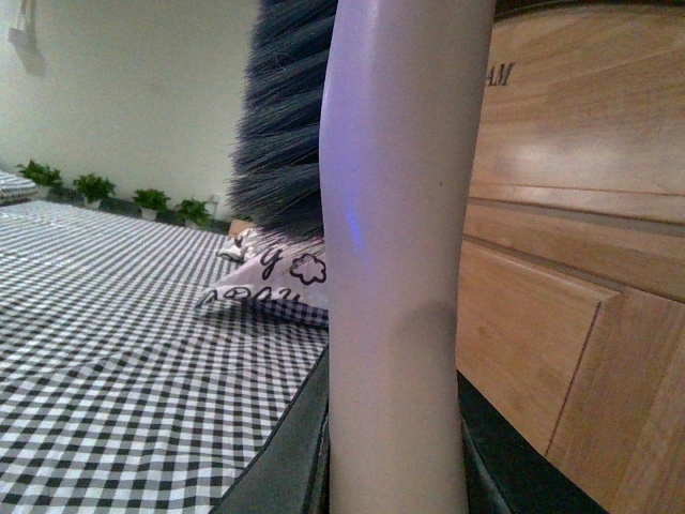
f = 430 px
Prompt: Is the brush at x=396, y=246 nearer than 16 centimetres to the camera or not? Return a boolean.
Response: True

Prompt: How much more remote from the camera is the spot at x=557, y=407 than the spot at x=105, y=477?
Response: Approximately 8.1 centimetres.

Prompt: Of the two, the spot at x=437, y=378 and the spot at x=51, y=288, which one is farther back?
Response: The spot at x=51, y=288.

